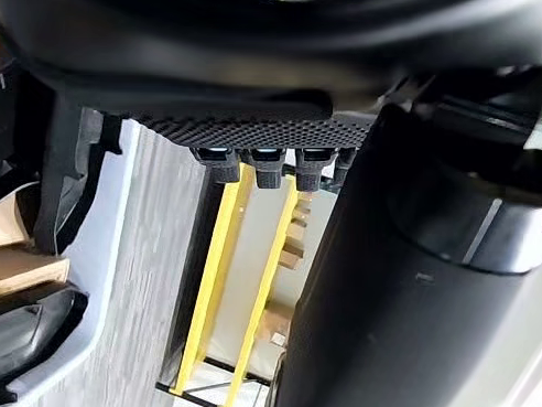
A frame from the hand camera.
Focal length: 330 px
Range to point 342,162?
14.8 centimetres.
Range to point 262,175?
17.0 centimetres.
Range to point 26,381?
46.1 centimetres.
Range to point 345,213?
6.1 centimetres.
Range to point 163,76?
5.6 centimetres.
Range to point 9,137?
38.9 centimetres.
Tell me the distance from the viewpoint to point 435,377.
6.0 centimetres.
